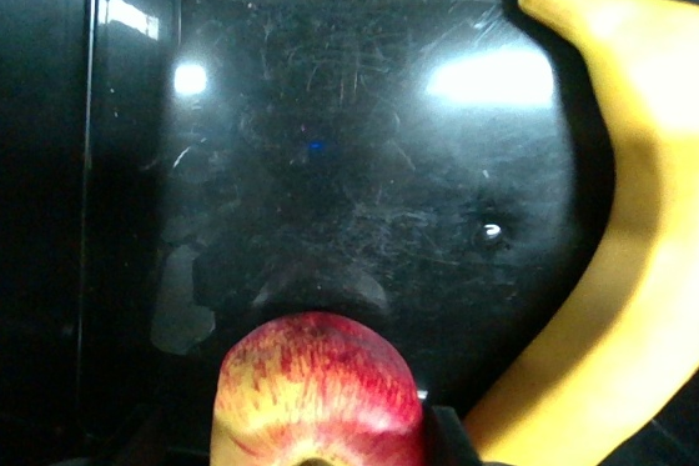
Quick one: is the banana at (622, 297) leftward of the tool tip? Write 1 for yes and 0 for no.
0
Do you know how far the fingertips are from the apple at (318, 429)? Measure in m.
0.046
